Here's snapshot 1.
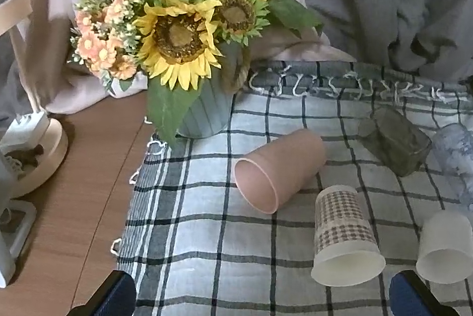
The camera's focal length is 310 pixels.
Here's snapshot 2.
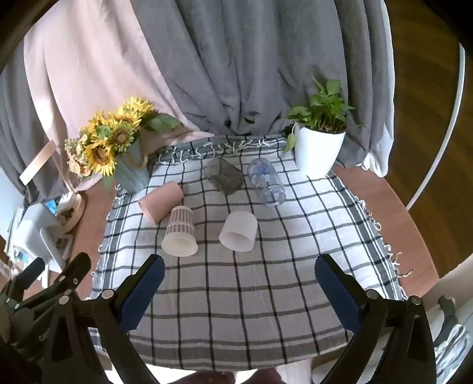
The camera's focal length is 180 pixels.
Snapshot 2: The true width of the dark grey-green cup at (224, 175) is 7.8 cm.
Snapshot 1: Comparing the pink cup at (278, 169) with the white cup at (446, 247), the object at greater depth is the pink cup.
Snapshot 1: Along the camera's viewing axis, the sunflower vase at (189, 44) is 28.6 cm out.
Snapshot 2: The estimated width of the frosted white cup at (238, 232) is 6.5 cm.
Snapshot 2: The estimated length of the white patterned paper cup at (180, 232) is 10.7 cm.
